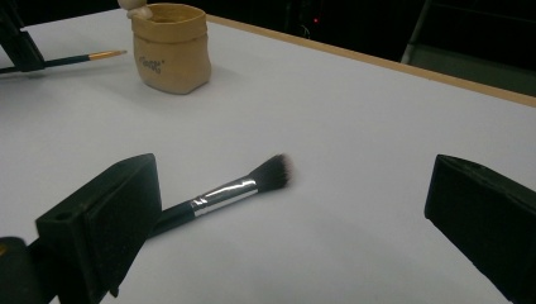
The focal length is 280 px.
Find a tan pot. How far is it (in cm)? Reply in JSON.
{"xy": [170, 34], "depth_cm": 26.4}
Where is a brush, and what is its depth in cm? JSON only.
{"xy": [268, 179], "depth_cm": 19.5}
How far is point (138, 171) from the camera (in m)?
0.073
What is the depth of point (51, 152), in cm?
22.5
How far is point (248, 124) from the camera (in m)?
0.269
